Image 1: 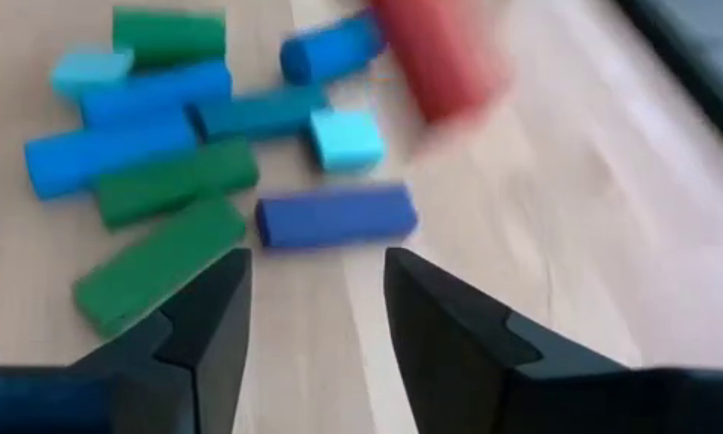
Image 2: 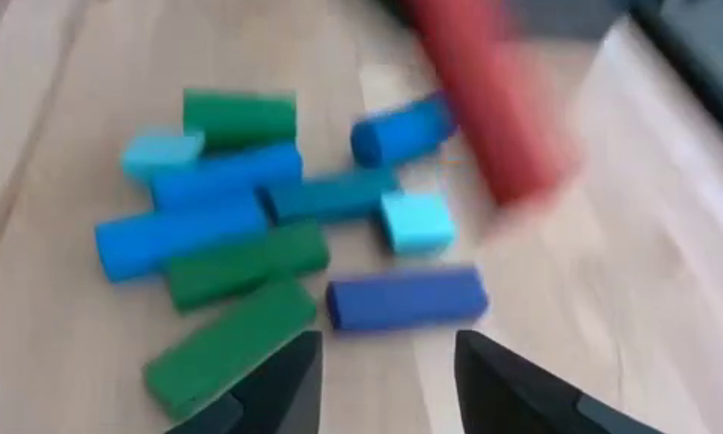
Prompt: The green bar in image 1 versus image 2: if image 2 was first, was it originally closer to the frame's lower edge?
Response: yes

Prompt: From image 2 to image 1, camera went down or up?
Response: down

